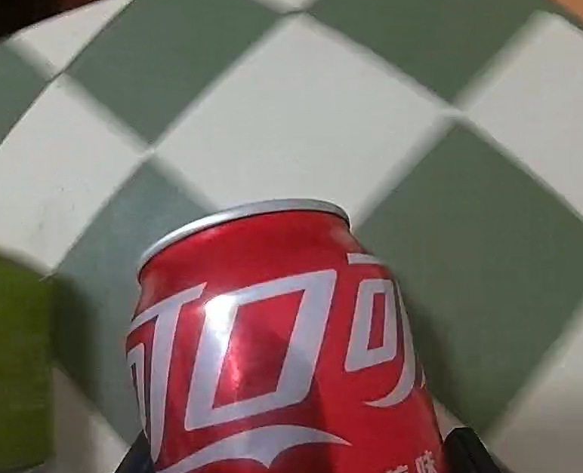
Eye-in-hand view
viewer distance to the spot at (296, 107) (centimetres):
16
viewer distance to the spot at (122, 198) (centimetres):
16
viewer distance to the spot at (356, 186) (centimetres):
15
